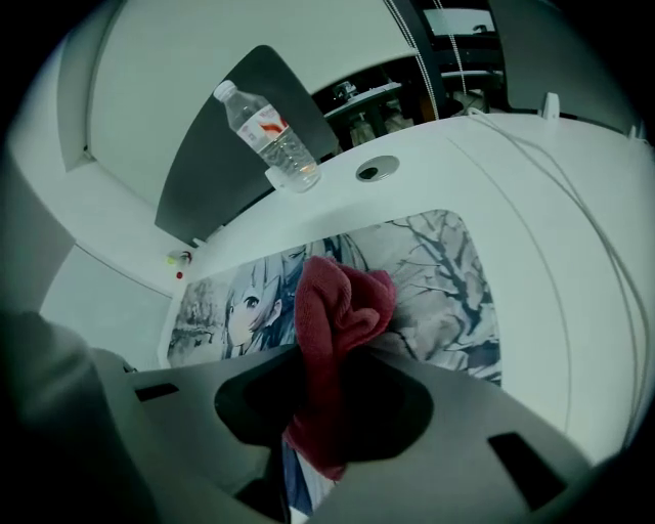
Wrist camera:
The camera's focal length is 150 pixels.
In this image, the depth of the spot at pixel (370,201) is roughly 0.174 metres.
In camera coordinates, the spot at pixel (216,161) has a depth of 0.275 metres.
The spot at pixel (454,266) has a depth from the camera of 0.097 metres.
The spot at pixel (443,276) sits 0.099 metres from the camera.
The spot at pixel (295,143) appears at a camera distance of 0.212 metres.
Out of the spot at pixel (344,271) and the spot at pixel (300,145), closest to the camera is the spot at pixel (344,271).
